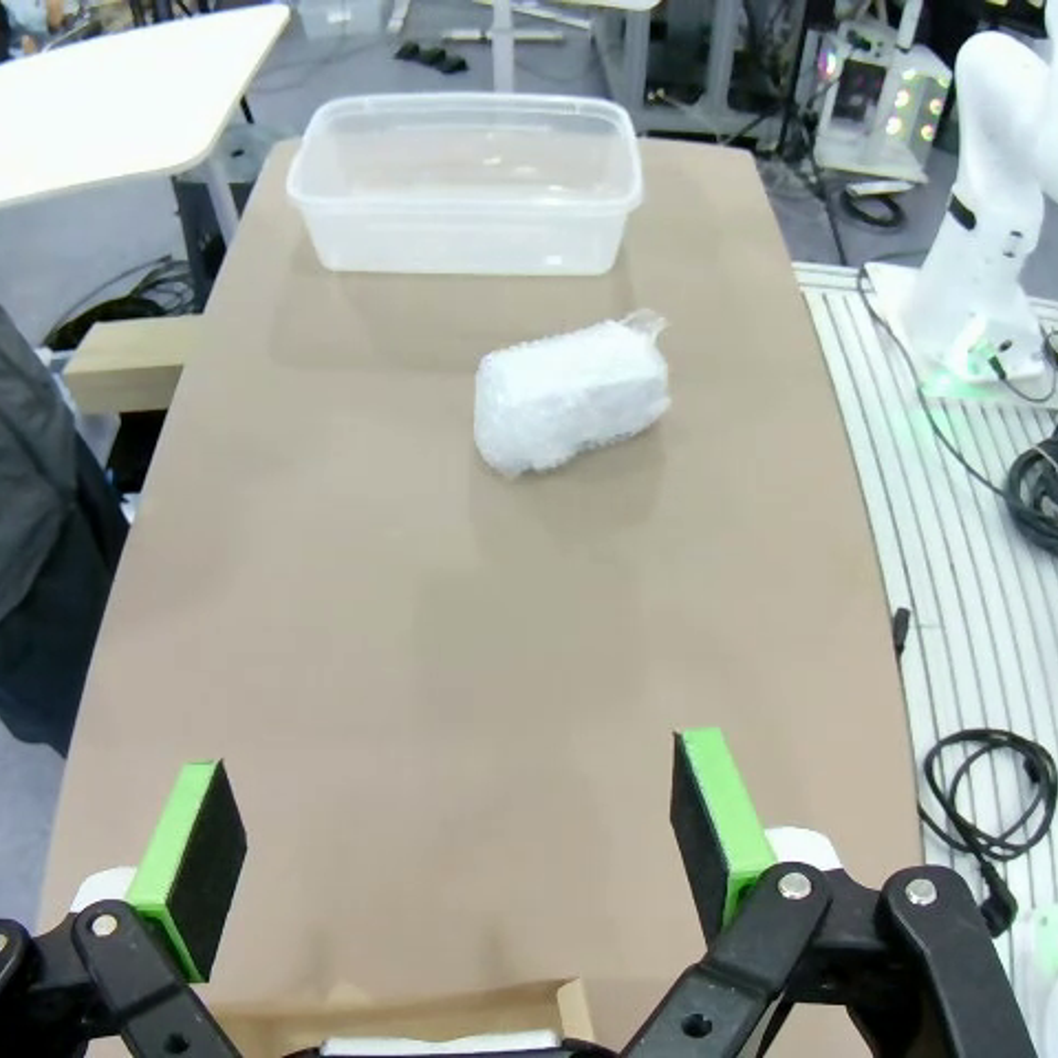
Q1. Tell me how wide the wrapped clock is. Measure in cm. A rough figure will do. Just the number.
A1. 9

